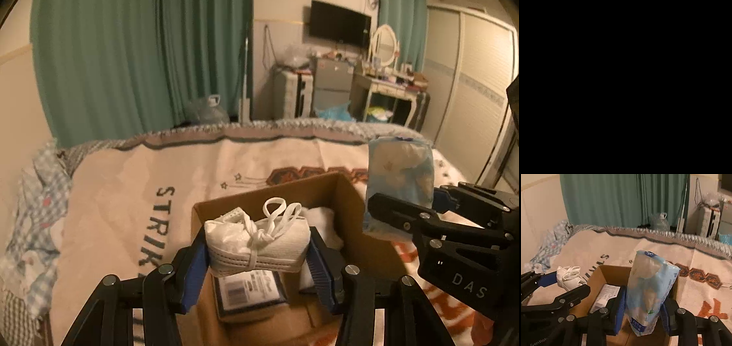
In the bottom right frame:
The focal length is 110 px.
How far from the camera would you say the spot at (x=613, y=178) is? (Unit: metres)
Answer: 1.166 m
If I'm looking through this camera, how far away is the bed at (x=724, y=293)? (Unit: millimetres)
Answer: 250 mm
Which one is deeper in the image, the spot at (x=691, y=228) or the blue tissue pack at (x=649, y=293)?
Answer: the spot at (x=691, y=228)
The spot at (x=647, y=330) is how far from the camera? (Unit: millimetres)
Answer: 93 mm
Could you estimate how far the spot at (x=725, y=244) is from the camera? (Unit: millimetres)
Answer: 420 mm
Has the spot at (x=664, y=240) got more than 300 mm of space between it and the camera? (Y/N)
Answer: Y
